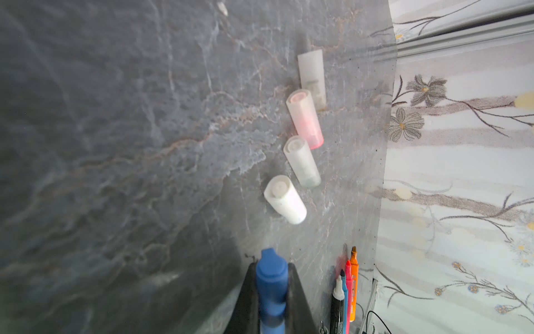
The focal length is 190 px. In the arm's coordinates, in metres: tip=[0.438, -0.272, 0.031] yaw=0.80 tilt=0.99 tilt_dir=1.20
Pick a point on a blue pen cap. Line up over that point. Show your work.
Blue pen cap: pixel (271, 278)
Where the gripper would land: (251, 260)
Error right in the picture ≈ -0.019 m, after correcting for the viewing angle (in raw pixels, the point is right of the landing spot)
Error up in the picture ≈ 0.014 m, after correcting for the viewing angle (in raw pixels, the point is below the landing spot)
Picture right, in the arm's axes = (cos(yaw), sin(yaw)) = (cos(0.80), sin(0.80)) = (0.697, 0.717)
Picture up, in the arm's axes = (-sin(yaw), cos(yaw)) = (-0.717, 0.697)
Move = error right · picture right + error up · picture up = -0.019 · (0.697, 0.717) + 0.014 · (-0.717, 0.697) = (-0.023, -0.004) m
Goal = tip + move = (0.438, -0.272) + (-0.023, -0.004) = (0.415, -0.276) m
Distance to move = √((-0.023)² + (-0.004)²) = 0.023 m
Lined up before the move (within 0.02 m)? 0.023 ≥ 0.02, so no
